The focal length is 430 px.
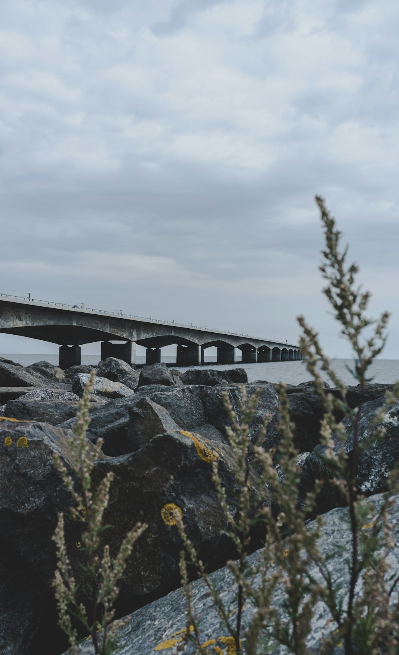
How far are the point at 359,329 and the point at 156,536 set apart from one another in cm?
342

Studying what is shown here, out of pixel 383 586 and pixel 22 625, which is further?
pixel 22 625

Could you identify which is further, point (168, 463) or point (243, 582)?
point (168, 463)

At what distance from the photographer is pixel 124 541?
6.82 feet

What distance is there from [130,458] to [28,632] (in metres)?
1.92

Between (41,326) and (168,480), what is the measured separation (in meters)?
45.9

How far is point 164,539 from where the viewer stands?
4.15 m

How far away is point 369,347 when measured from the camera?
160 cm

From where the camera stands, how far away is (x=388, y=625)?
149 centimetres

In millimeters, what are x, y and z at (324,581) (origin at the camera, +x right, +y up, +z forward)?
(829, -1681, 2836)

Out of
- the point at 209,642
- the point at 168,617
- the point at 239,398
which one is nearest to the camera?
the point at 209,642

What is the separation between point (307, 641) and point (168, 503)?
6.95 ft

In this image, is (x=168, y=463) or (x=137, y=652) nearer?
(x=137, y=652)

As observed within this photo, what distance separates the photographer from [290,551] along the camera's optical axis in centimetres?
156

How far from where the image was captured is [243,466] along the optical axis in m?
2.10

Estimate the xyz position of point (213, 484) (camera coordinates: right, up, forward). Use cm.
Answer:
(14, -164, 449)

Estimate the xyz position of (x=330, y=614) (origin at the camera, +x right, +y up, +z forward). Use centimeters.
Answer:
(75, -164, 246)

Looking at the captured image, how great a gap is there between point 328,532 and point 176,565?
159cm

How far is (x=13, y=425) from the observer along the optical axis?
194 inches

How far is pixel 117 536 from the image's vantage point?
421cm

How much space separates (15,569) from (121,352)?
55.7m

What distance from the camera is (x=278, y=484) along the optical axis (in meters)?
1.79

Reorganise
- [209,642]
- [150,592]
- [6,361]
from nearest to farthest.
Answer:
[209,642], [150,592], [6,361]
